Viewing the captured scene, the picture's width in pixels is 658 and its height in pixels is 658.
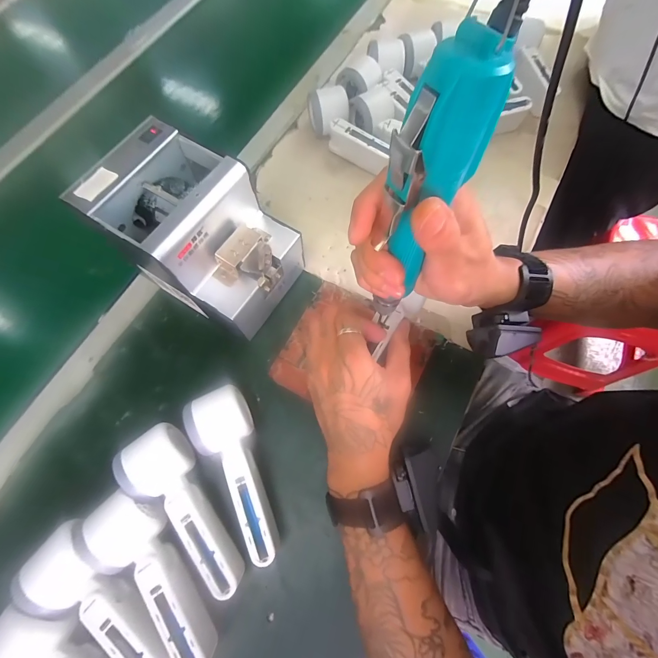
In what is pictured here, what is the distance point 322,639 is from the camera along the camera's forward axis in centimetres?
29.7

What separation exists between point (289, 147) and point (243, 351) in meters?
0.322

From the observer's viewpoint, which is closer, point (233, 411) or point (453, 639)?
point (453, 639)

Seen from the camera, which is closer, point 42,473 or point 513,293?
point 513,293

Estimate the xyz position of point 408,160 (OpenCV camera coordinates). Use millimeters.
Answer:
(37, -80, 153)

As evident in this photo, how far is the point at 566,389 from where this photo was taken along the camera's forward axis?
101.0 centimetres

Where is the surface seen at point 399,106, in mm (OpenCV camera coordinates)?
(102, -321, 465)

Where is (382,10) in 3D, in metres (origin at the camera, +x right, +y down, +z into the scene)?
(0.100, -0.602, 0.607)

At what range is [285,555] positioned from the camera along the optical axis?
316 mm

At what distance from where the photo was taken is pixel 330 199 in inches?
17.75

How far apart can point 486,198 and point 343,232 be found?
0.671ft

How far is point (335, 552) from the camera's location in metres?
0.315

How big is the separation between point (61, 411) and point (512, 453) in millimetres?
535

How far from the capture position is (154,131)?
31.2 cm

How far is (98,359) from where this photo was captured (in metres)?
0.383

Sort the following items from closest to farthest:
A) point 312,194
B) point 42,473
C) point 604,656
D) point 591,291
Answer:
point 604,656, point 591,291, point 42,473, point 312,194

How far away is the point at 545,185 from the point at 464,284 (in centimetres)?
37.1

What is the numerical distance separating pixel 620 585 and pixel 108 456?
0.448 metres

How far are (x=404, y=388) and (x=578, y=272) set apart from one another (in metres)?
0.183

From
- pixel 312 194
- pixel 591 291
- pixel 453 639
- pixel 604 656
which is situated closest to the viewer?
pixel 604 656

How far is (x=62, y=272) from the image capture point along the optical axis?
775 millimetres

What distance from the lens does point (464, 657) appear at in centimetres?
24.1

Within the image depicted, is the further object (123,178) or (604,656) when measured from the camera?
(123,178)
